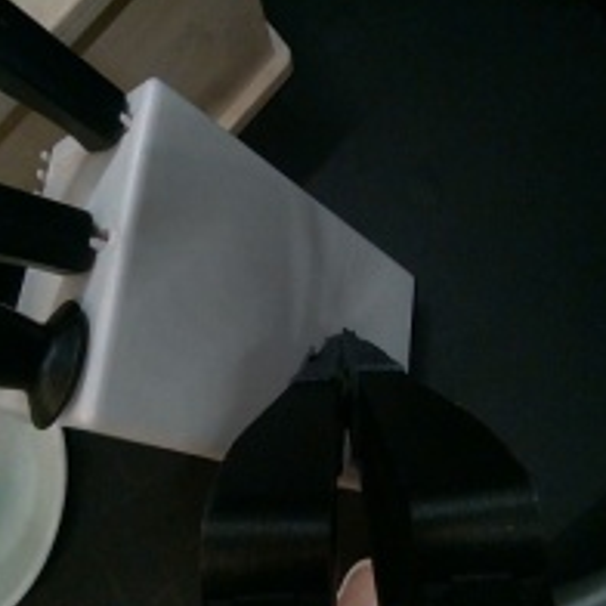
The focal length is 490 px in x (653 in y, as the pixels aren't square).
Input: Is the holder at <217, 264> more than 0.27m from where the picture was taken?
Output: no
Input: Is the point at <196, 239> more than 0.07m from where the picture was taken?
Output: yes
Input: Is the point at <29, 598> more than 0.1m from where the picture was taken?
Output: yes
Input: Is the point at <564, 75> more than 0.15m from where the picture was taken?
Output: yes
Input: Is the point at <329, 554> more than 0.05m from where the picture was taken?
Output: yes
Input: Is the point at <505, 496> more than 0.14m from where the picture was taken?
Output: no
